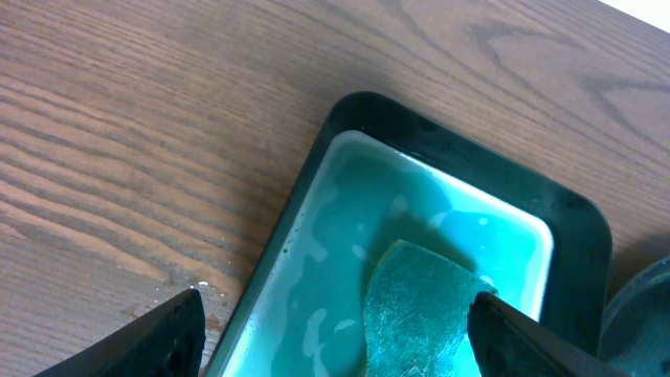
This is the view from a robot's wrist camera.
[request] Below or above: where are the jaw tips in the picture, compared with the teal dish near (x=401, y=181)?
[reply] The jaw tips appear below the teal dish near (x=401, y=181) in the picture.
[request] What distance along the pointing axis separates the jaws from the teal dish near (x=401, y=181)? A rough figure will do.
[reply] 5in from the fingertips.
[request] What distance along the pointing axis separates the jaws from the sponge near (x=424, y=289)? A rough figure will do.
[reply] 3in from the fingertips.
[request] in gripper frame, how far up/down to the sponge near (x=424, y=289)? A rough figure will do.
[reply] The gripper should go 2in down.
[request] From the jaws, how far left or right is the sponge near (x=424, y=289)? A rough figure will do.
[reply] 2in right.
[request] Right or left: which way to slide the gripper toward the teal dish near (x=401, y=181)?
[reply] Confirmed: right.
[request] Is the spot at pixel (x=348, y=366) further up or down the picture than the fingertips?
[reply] The spot at pixel (x=348, y=366) is further down in the picture.
